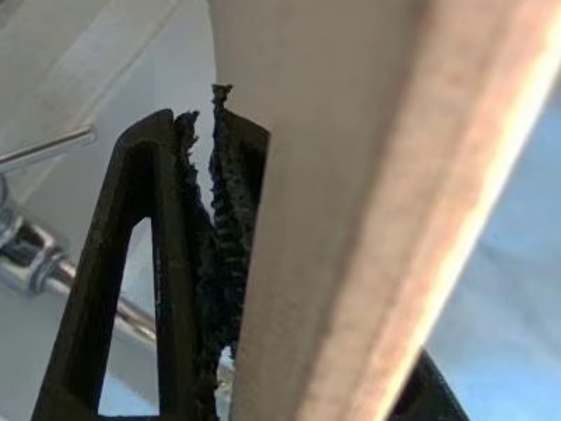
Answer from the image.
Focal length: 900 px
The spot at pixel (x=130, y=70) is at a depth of 64.5 centimetres.
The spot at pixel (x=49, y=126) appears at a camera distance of 60.9 centimetres.
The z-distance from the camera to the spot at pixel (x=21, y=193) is 59.3 centimetres.
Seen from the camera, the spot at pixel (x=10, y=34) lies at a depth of 54.8 centimetres.
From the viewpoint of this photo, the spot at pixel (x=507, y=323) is 62.1 centimetres away.
